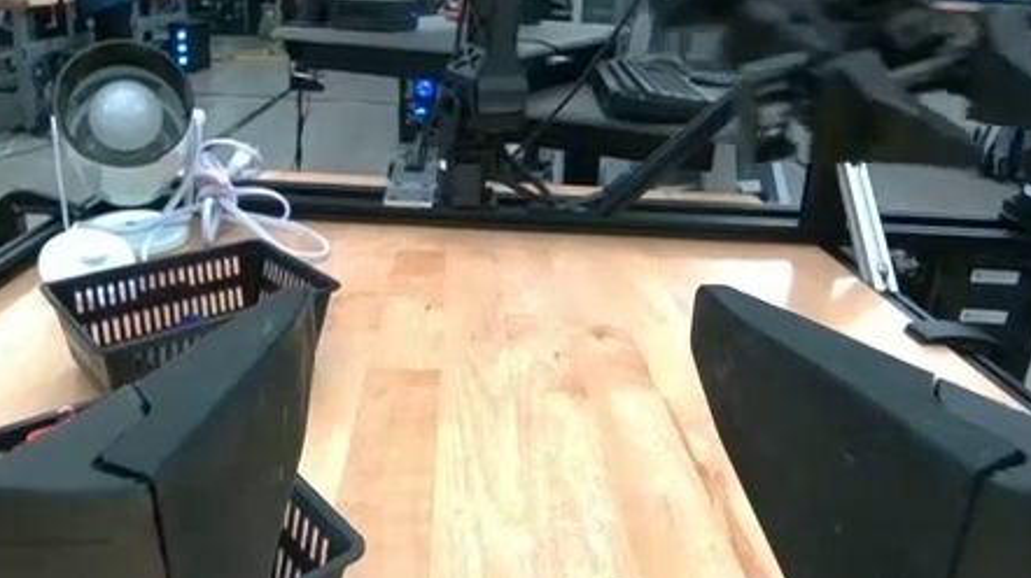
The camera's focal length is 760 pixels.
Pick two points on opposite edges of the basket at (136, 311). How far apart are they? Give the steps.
Physical span ≈ 16.0 cm
Edges: (66, 340), (330, 278)
Span in pixels = √((330 - 66)² + (340 - 278)²) = 271 px
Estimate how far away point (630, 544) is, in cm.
34.8
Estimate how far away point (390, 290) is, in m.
0.62
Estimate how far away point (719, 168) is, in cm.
107.0
